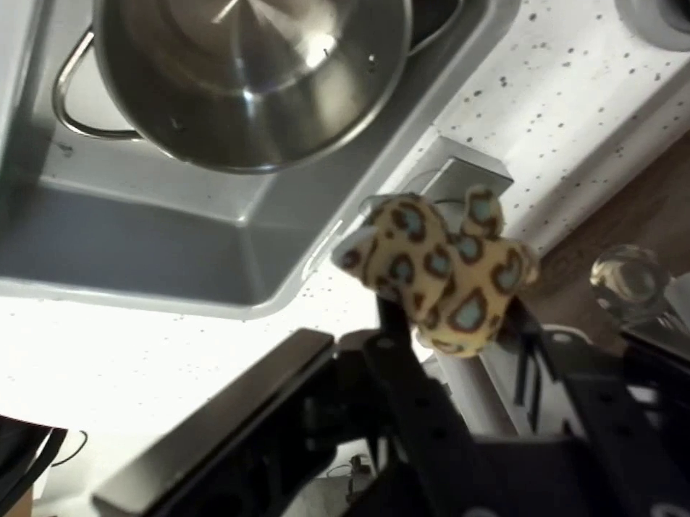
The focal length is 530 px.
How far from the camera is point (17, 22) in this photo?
0.598 ft

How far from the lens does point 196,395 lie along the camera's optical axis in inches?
16.27

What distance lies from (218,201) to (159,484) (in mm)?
289

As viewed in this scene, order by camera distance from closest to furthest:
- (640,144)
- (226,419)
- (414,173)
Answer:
(226,419), (414,173), (640,144)

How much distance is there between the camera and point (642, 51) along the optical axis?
0.26 meters

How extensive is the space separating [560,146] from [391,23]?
0.434ft

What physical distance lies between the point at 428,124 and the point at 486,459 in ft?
0.66

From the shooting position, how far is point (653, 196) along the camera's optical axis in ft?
1.10

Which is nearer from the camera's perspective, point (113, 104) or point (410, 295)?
point (410, 295)

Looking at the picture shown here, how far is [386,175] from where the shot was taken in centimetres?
27.9

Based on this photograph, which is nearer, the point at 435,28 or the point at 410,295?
the point at 410,295

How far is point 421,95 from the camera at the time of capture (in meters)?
0.24

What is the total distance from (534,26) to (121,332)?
0.28 meters

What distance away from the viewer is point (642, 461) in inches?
3.08

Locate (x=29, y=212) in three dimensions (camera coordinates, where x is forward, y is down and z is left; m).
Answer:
(0.295, -0.025, 0.173)

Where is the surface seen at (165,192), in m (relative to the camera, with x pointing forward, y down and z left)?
(0.342, -0.042, 0.115)

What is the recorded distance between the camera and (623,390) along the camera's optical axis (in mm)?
99

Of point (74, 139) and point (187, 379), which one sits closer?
point (74, 139)

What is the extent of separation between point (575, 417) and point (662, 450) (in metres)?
0.01

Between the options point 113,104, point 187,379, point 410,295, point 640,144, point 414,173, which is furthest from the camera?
point 187,379

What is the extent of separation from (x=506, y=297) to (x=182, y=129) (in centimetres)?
17.7

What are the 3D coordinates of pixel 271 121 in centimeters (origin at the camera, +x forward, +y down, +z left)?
(27.2, -7.0, 3.7)

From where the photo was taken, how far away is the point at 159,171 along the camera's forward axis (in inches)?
12.94
